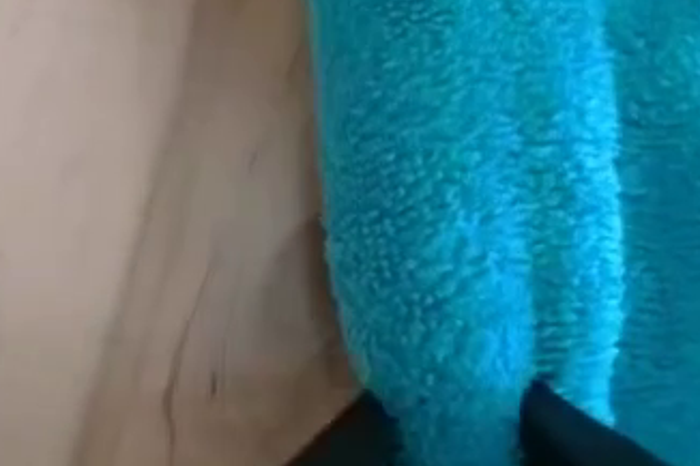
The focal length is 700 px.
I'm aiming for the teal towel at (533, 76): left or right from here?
Right.
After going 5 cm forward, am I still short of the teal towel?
Nope.
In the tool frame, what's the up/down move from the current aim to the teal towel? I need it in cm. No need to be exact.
5 cm up.
